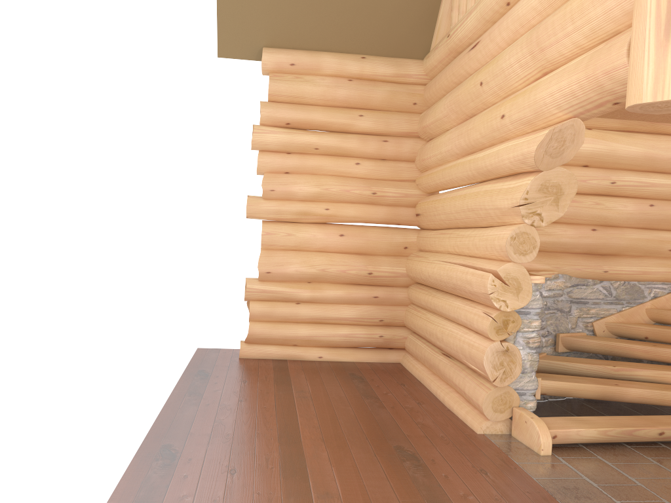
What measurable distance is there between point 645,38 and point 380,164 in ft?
17.3

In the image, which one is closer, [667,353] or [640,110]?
[640,110]

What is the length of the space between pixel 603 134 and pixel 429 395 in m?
3.63

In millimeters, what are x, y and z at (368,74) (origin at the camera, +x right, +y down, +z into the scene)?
(469, -2504, 8240)

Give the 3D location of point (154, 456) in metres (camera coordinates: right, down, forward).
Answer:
(-1.40, 1.59, 4.51)

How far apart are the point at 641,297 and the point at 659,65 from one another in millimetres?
4583

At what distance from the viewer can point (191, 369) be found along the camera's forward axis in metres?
7.40

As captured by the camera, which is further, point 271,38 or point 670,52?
point 271,38

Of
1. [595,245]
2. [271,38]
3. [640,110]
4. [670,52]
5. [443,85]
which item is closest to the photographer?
[670,52]

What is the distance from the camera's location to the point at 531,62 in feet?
16.0

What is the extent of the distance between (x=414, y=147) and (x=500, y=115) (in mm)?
2977

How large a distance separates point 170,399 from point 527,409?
3.58 metres

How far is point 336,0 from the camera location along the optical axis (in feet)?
25.5

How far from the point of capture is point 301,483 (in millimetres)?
4154

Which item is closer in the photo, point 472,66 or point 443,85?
point 472,66

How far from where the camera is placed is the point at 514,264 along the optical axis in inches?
212

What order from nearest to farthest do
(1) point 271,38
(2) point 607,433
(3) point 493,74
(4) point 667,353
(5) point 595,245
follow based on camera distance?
(2) point 607,433 → (3) point 493,74 → (4) point 667,353 → (5) point 595,245 → (1) point 271,38

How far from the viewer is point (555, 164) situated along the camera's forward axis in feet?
15.7

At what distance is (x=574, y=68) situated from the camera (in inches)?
161

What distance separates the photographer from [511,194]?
17.3 feet

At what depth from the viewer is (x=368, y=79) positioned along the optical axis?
8295 mm

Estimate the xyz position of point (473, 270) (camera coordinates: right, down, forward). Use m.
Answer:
(1.37, 0.19, 5.78)

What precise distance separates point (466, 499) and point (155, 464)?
7.51 feet
